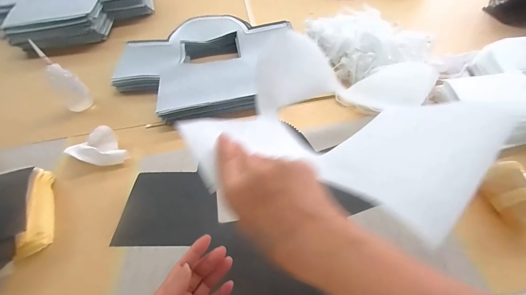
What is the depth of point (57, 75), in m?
0.580
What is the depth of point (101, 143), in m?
0.511
